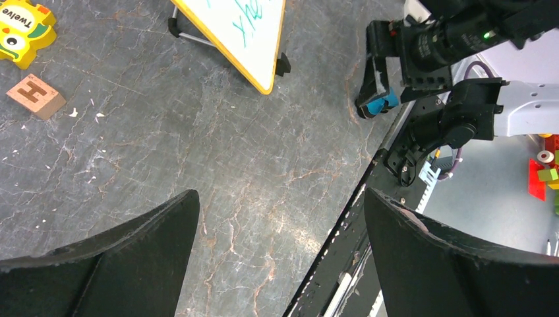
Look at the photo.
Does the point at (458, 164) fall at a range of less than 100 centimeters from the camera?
Yes
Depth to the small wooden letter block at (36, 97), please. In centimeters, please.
28.0 centimeters
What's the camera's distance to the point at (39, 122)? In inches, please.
11.9 inches
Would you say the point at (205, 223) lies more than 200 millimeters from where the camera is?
Yes
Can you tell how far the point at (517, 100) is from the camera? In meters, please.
0.365 meters
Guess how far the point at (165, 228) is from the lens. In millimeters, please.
106 millimeters
